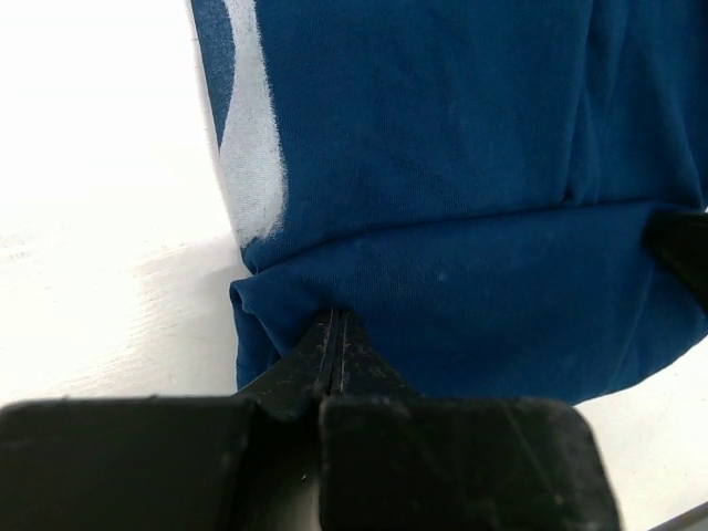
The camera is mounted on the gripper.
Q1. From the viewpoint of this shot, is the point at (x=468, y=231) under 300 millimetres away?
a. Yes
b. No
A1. a

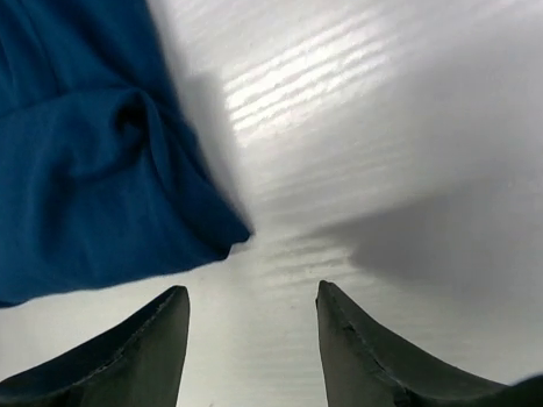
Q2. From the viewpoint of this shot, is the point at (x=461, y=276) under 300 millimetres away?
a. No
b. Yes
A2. b

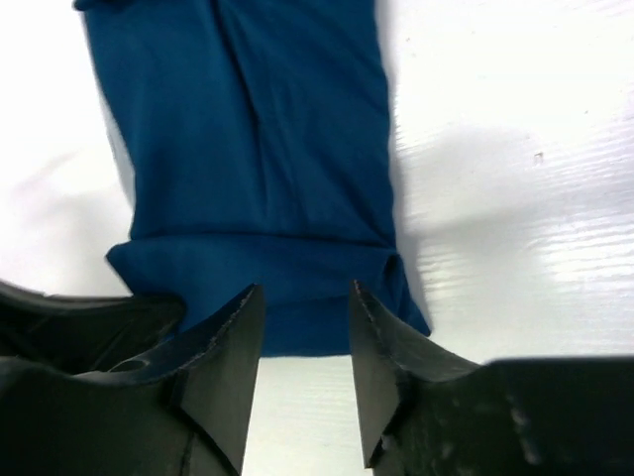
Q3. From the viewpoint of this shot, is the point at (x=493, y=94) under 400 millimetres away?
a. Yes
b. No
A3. a

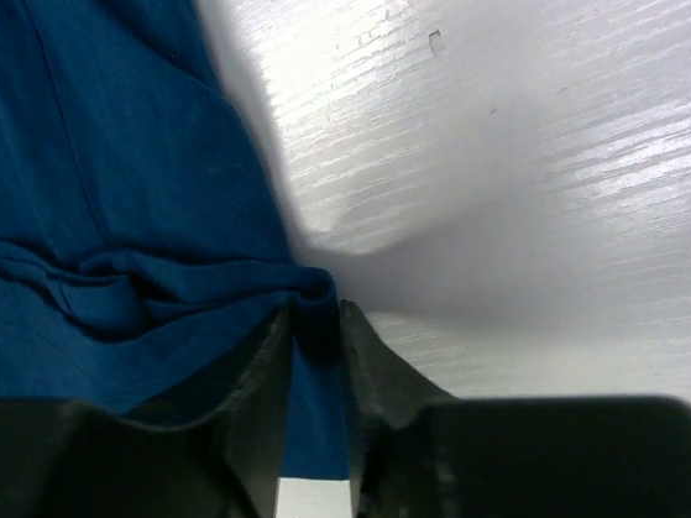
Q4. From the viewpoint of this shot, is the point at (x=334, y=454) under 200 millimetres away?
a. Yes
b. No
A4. a

